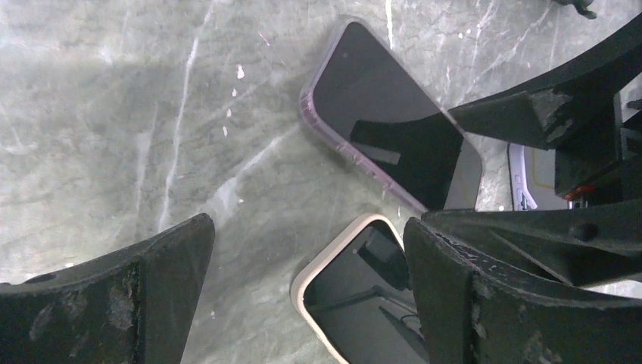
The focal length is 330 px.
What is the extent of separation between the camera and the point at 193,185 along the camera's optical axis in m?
0.15

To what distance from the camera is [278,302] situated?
17.9 centimetres

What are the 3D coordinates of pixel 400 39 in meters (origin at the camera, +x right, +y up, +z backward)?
(0.053, 0.095, -0.213)

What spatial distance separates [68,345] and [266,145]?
0.396ft

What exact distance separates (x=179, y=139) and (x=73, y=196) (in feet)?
0.16

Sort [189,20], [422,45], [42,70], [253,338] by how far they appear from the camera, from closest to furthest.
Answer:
[42,70] → [189,20] → [253,338] → [422,45]

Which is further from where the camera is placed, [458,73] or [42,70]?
[458,73]

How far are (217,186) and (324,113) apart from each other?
6.3cm

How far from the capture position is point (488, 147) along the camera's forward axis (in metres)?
0.27

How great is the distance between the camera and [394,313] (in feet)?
0.68

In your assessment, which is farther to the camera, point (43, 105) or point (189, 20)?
point (189, 20)

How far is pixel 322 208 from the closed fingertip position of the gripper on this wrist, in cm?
4.1

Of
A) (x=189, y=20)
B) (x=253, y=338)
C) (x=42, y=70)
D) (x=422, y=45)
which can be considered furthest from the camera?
(x=422, y=45)

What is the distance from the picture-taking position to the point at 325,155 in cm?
18.9

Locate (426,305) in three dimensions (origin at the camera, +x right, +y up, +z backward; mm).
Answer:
(38, -43, -116)

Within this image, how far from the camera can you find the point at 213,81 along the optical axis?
0.16 metres

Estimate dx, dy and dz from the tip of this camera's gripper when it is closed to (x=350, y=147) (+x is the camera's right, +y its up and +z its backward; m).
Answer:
(0.022, 0.036, -0.019)

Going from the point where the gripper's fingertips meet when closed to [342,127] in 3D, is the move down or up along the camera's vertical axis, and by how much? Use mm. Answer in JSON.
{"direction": "up", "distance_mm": 46}

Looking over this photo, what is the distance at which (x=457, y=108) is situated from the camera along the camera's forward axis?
220 millimetres

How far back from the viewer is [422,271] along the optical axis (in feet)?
0.40

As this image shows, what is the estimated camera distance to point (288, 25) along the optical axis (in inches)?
6.85

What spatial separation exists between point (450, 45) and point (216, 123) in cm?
18.1

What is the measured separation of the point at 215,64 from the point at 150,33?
0.096 ft

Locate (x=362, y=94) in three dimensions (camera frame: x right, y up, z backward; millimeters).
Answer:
(23, 48, -177)

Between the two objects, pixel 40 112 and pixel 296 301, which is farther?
pixel 296 301

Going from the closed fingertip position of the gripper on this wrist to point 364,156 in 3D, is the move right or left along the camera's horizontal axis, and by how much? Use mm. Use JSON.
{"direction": "right", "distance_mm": 30}

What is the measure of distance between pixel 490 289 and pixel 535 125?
0.18 m
